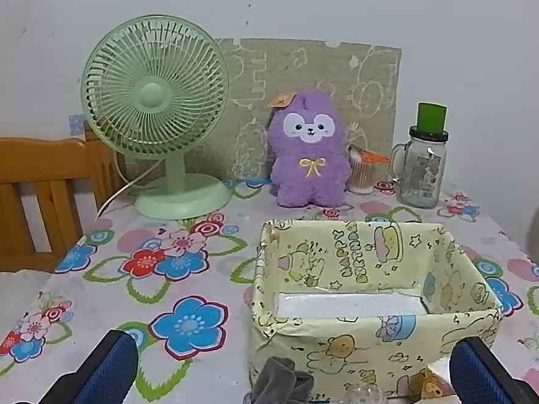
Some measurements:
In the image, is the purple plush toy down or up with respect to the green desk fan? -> down
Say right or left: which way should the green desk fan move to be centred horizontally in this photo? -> right
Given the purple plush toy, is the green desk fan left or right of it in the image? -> left
